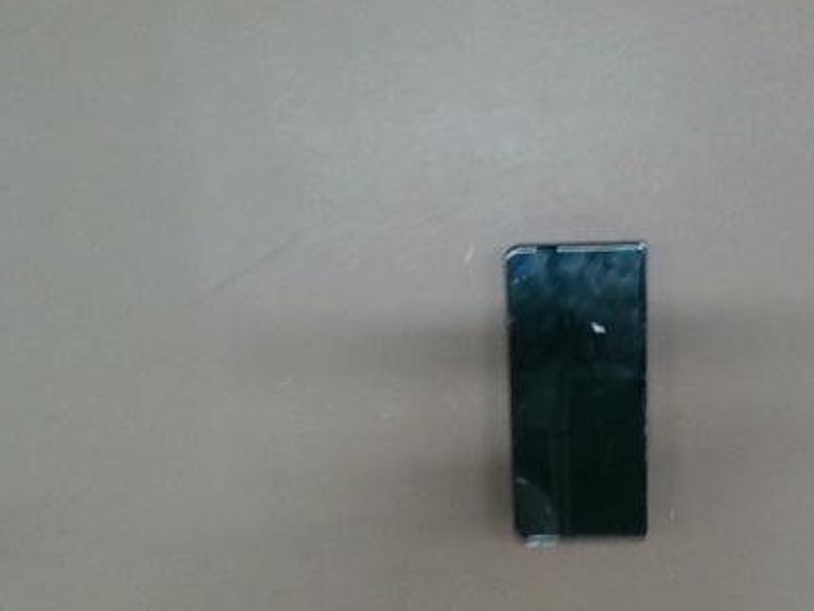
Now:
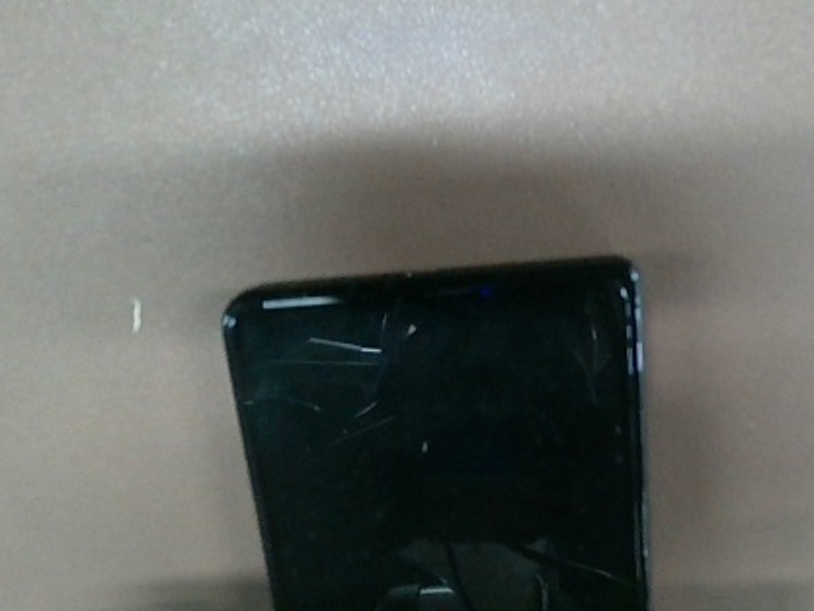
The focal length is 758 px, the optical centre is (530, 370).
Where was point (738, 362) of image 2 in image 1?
[678, 280]
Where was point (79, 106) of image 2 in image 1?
[457, 180]
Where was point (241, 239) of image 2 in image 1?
[504, 227]
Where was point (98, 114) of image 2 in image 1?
[462, 183]
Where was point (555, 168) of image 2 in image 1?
[614, 208]
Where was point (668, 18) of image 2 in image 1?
[654, 160]
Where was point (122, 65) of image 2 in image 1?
[473, 167]
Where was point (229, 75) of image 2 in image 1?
[508, 172]
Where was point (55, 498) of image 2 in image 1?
[423, 321]
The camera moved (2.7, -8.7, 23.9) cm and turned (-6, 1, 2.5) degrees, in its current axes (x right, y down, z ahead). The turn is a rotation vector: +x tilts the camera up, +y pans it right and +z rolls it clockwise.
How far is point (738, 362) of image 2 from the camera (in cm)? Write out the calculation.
In image 1: (678, 280)
Lens distortion: small
With the camera's turn undone = (678, 280) rotated by (6, -1, -2.5) degrees = (661, 192)
Parallax in y = 192 - 362 = -170 px
Pixels from centre = 192 - 370 = -178 px
Depth = (focal length × move down - pixels from centre × move ahead) / parallax = (758 × (-8.7) - (-178) × 23.9) / (-170) = (-6594.6 - (-4254.2)) / (-170) = -2340.4 / (-170) = 13.8 cm
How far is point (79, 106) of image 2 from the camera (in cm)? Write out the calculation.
In image 1: (457, 180)
Lens distortion: small
With the camera's turn undone = (457, 180) rotated by (6, -1, -2.5) degrees = (431, 96)
Parallax in x = 431 - 79 = 352 px
Pixels from centre = 431 - 530 = -99 px
Depth = (focal length × move right - pixels from centre × move ahead) / parallax = (758 × 2.7 - (-99) × 23.9) / 352 = (2046.6 - (-2366.1)) / 352 = 4412.7 / 352 = 12.5 cm
